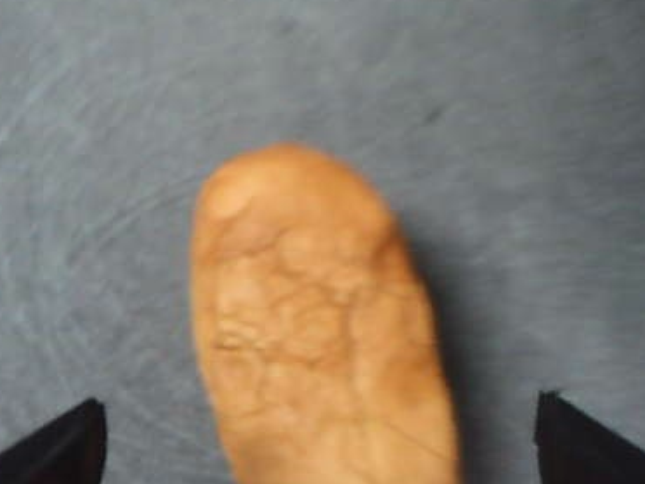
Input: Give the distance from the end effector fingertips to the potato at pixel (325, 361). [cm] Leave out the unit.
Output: 3.2
